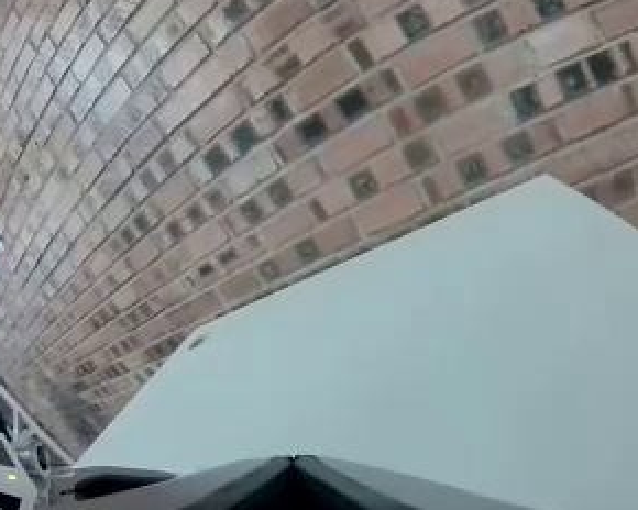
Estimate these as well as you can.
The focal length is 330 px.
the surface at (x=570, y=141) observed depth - 44.8cm.
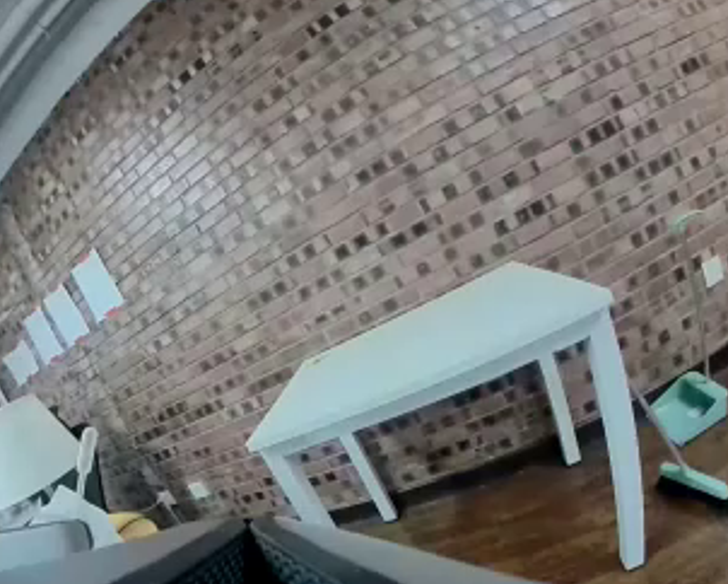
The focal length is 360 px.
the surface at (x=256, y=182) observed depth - 127.6cm.
